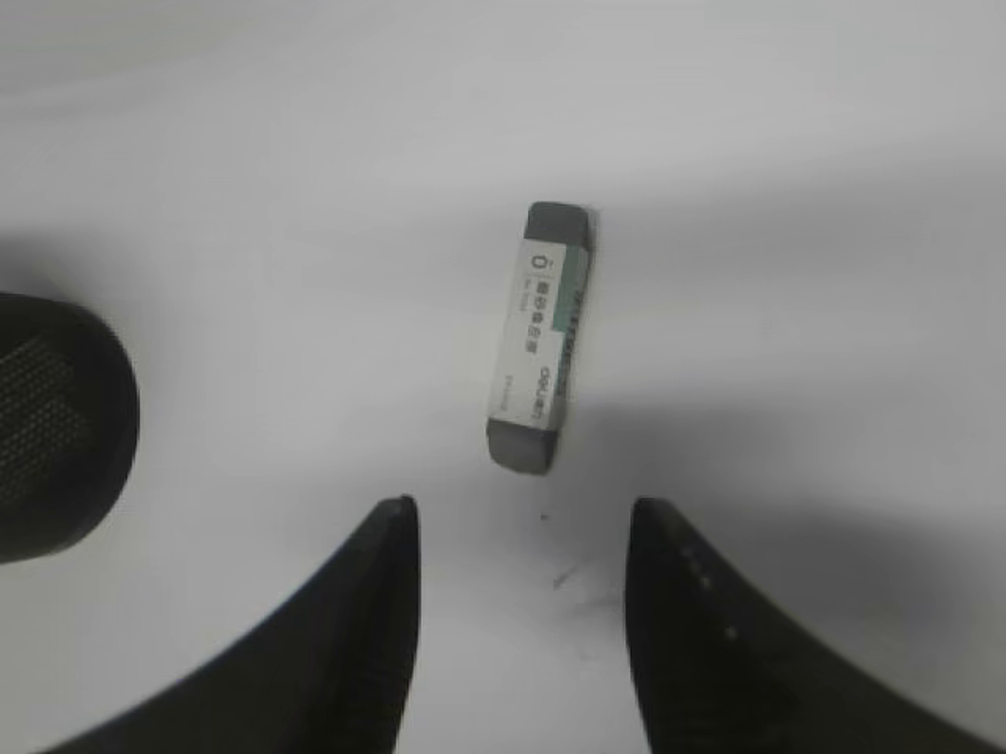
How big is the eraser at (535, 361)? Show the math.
Actual size ≈ 6.6 cm
Endpoints: (517, 471), (561, 205)
Size in the image = √((561 − 517)² + (471 − 205)²) = 270 px
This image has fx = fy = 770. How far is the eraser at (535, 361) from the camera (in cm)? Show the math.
Depth = focal length × actual size ÷ size in the image = 770 × 6.6 ÷ 270 = 18.8 cm
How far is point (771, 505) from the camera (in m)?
0.173
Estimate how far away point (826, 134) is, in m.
0.177
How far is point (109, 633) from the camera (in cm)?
22.7
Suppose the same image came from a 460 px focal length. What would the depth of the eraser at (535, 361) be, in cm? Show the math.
Depth = focal length × actual size ÷ size in the image = 460 × 6.6 ÷ 270 = 11.2 cm
